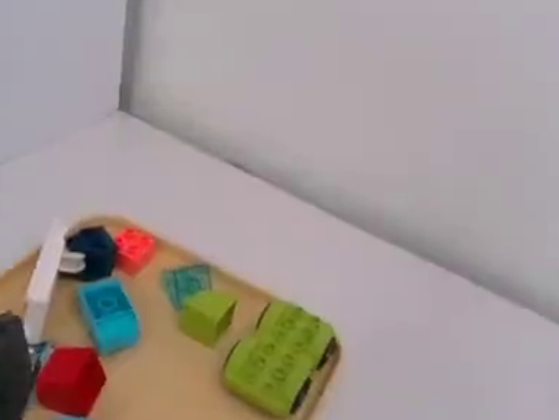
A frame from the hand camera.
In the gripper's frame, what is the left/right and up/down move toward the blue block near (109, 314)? 14.9 cm left / 23.9 cm down
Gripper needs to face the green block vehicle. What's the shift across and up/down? 1.9 cm left / 26.5 cm down
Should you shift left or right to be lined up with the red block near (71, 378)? Left
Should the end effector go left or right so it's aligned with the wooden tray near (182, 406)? Left
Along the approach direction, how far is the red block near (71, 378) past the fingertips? About 18.8 cm
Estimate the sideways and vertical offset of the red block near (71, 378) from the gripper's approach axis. 15.1 cm left / 23.0 cm down
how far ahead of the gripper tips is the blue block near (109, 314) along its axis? About 25.6 cm
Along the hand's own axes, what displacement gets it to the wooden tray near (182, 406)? 8.7 cm left / 27.6 cm down / 20.4 cm forward
